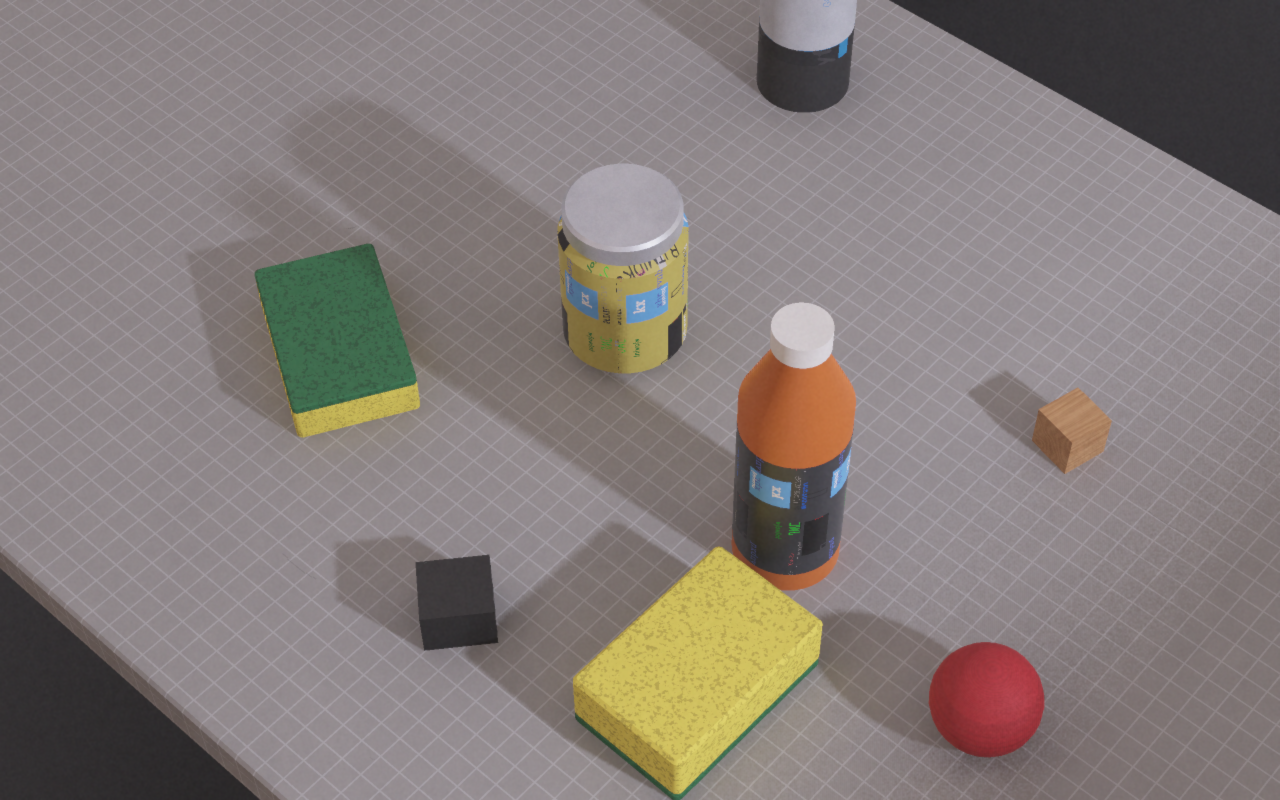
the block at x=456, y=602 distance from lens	42.8 inches.
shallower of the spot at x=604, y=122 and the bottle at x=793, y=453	The bottle at x=793, y=453.
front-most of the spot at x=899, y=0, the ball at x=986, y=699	The ball at x=986, y=699.
